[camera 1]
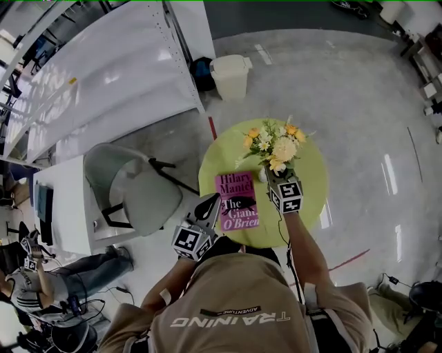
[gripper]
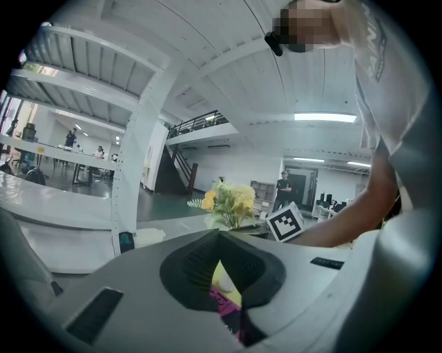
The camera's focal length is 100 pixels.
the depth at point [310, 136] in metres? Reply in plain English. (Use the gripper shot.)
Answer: Roughly 2.52 m from the viewpoint.
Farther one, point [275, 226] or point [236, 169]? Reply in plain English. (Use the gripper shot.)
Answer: Point [236, 169] lies farther out.
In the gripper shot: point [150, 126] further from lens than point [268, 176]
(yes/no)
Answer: no
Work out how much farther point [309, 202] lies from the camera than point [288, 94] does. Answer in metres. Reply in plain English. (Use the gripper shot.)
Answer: That's about 3.20 m.
